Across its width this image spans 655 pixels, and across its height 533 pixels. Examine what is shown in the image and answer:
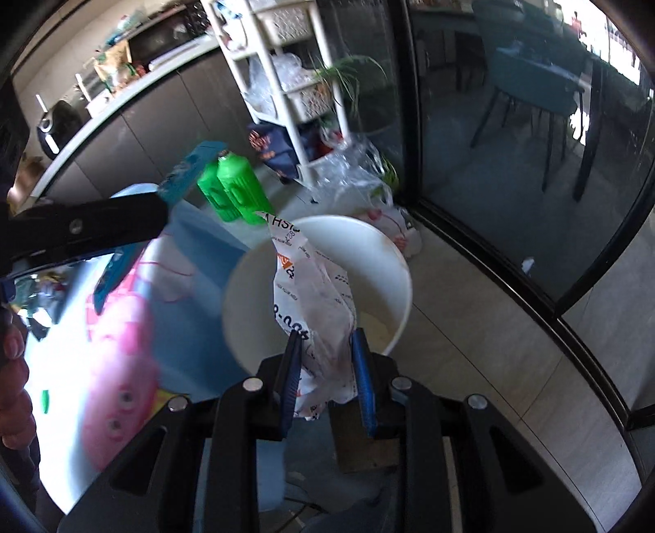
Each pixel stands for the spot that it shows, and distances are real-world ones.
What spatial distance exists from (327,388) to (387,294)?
202 mm

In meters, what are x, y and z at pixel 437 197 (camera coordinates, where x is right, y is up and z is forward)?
(0.373, 0.259, 0.786)

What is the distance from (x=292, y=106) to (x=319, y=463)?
971 millimetres

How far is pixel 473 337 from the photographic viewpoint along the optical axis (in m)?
0.60

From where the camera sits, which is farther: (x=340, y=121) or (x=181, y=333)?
(x=340, y=121)

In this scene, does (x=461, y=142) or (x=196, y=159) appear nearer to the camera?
(x=196, y=159)

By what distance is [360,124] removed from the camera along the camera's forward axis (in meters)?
0.78

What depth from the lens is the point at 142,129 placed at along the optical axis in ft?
2.44

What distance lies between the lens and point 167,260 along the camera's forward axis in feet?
0.65

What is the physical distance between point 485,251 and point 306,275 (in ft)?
2.49

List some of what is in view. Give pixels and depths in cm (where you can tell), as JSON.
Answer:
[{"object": "white shelf rack", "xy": [283, 108], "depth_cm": 64.1}, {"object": "glass sliding door", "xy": [511, 143]}, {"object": "crumpled white printed wrapper", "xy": [315, 295], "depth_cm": 13.9}, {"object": "white round bin", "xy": [389, 254], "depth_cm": 25.5}]

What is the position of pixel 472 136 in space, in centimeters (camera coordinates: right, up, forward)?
(36.9, 34.8, 50.0)

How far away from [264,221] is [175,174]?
0.95m

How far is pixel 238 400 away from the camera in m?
0.07

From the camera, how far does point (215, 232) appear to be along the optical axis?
0.34 m

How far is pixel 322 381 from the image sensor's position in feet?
0.40

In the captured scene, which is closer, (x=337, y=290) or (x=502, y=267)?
(x=337, y=290)

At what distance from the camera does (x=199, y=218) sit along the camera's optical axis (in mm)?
308
